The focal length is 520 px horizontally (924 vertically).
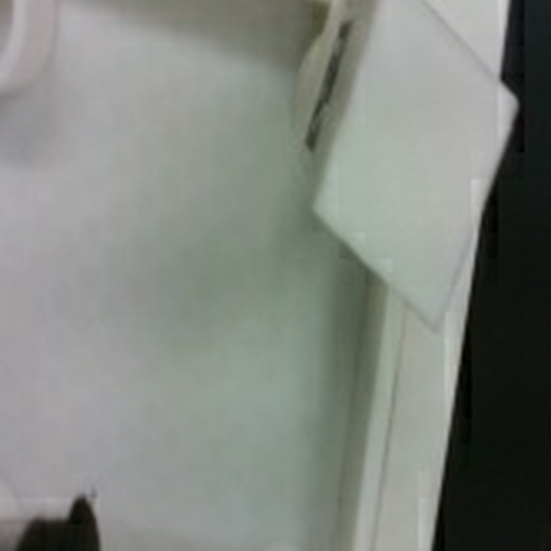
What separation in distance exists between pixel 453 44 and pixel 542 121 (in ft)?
0.37

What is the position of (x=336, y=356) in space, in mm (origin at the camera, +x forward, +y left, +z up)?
(201, -24, -18)

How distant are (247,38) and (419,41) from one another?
0.307 ft

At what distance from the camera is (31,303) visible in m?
0.19

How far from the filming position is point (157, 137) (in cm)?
18.8

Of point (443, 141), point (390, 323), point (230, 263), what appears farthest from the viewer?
point (230, 263)

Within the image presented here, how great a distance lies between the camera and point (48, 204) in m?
0.19

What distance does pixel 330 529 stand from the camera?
209 millimetres

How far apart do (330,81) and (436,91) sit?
3.0cm

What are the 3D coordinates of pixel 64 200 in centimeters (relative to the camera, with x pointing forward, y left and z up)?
(18.8, 7.4, 1.5)

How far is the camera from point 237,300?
19.7 cm

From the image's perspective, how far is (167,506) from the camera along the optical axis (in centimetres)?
20.5

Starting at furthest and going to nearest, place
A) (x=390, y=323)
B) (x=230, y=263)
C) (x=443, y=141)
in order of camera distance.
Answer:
(x=230, y=263), (x=390, y=323), (x=443, y=141)

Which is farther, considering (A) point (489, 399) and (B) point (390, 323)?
(A) point (489, 399)

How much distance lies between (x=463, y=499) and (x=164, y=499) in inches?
4.72

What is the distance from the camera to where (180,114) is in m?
0.19

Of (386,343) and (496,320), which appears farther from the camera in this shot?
(496,320)

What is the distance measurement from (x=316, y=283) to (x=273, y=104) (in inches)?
1.61

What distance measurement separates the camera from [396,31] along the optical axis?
10.2 centimetres

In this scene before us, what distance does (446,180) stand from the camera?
10.6 centimetres

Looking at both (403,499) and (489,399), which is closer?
(403,499)

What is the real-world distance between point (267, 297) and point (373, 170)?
3.80 inches

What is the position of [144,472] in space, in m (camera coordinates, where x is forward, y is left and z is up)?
(0.203, 0.050, -0.043)
